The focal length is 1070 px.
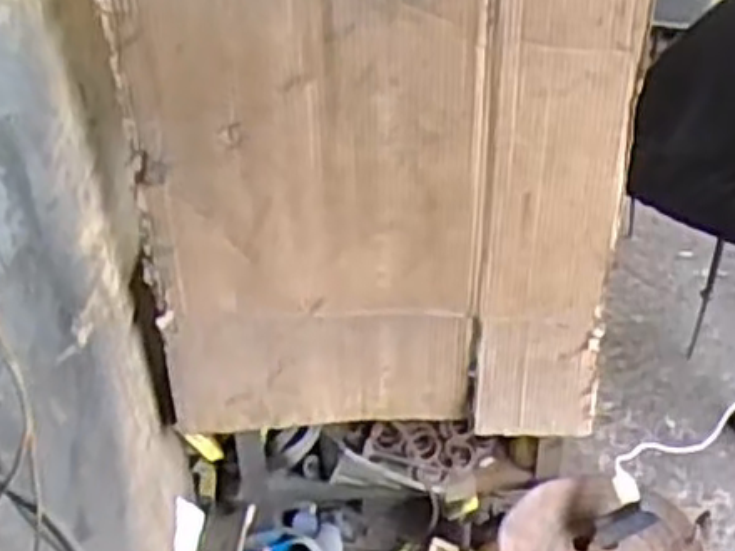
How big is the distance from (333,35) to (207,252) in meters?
0.308

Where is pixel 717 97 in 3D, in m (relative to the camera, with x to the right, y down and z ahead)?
(0.531, -0.275, 1.591)

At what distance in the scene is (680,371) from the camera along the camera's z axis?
6.358 ft

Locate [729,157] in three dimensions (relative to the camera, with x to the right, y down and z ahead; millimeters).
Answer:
(573, -191, 1653)

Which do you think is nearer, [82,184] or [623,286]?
[82,184]

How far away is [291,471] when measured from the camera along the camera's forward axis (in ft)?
5.048

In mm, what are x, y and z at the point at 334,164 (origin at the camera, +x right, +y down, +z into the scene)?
(-30, -119, 1200)

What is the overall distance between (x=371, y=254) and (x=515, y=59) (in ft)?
0.972

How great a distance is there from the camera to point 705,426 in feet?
5.975

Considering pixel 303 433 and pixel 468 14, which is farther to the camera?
pixel 303 433

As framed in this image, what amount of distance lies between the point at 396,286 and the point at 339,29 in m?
0.343

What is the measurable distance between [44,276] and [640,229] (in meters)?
1.424

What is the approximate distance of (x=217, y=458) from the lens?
61.14 inches

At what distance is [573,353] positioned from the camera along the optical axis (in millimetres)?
1361

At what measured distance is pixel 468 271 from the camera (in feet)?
4.251

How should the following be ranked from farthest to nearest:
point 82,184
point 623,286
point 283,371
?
point 623,286, point 283,371, point 82,184

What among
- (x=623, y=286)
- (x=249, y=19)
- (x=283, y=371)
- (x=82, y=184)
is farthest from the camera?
(x=623, y=286)

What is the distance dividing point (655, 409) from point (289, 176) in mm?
956

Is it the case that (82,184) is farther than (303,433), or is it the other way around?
(303,433)

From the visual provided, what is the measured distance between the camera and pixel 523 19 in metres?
1.097

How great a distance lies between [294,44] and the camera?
109.6 centimetres

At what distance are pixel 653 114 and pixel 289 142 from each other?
692 millimetres

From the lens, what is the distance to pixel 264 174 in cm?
120.0
